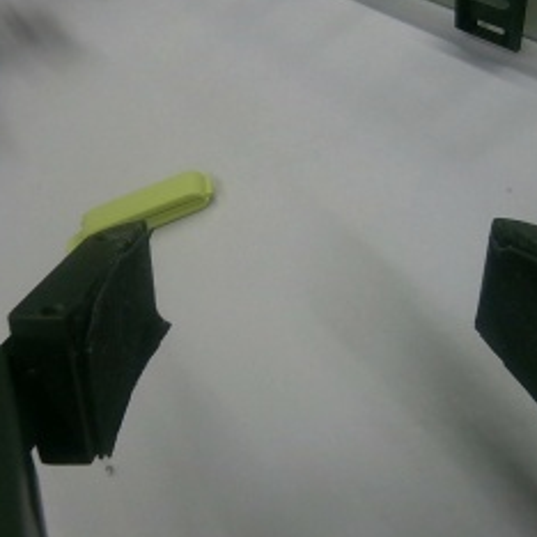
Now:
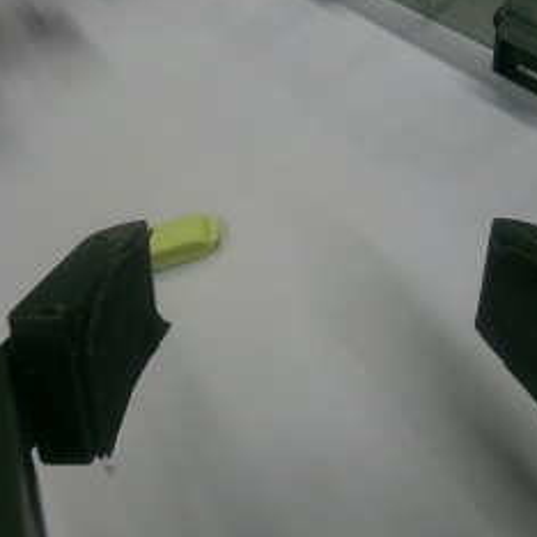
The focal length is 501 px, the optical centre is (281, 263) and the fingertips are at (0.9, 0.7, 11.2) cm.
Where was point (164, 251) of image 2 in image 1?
[162, 206]
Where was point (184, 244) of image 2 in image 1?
[181, 198]
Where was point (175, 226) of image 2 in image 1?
[171, 183]
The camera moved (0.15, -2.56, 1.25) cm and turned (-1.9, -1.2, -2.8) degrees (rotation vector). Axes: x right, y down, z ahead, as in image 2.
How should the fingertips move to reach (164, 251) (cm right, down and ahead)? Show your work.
Match in image 1: (162, 206)
Lens distortion: small
With the camera's turn undone = (162, 206) rotated by (1.9, 1.2, 2.8) degrees = (176, 184)
Shift in y = 184 − 251 = -67 px
Pixels from centre = 184 − 263 = -79 px
Depth = (focal length × move down − pixels from centre × move ahead) / shift = (501 × (-2.56) − (-79) × 1.25) / (-67) = (-1282.56 − (-98.75)) / (-67) = -1183.81 / (-67) = 17.7 cm
Right of the camera = (x − centre x) × depth / focal length = (164 − 281) × 17.7 / 501 = -4.1 cm
Down from the camera = (y − centre y) × depth / focal length = (251 − 263) × 17.7 / 501 = -0.4 cm
From the fingertips = (right, down, depth) − fingertips = (-4.1, -0.4, 17.7) − (0.9, 0.7, 11.2) = (-5.0, -1.1, 6.5) cm
Would the fingertips close on that exact spot? no
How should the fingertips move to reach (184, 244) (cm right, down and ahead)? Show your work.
Match in image 1: (181, 198)
Lens distortion: small
With the camera's turn undone = (181, 198) rotated by (1.9, 1.2, 2.8) degrees = (195, 177)
Shift in y = 177 − 244 = -67 px
Pixels from centre = 177 − 263 = -86 px
Depth = (focal length × move down − pixels from centre × move ahead) / shift = (501 × (-2.56) − (-86) × 1.25) / (-67) = (-1282.56 − (-107.5)) / (-67) = -1175.06 / (-67) = 17.5 cm
Right of the camera = (x − centre x) × depth / focal length = (184 − 281) × 17.5 / 501 = -3.4 cm
Down from the camera = (y − centre y) × depth / focal length = (244 − 263) × 17.5 / 501 = -0.7 cm
From the fingertips = (right, down, depth) − fingertips = (-3.4, -0.7, 17.5) − (0.9, 0.7, 11.2) = (-4.3, -1.4, 6.3) cm
Would the fingertips close on that exact spot? no
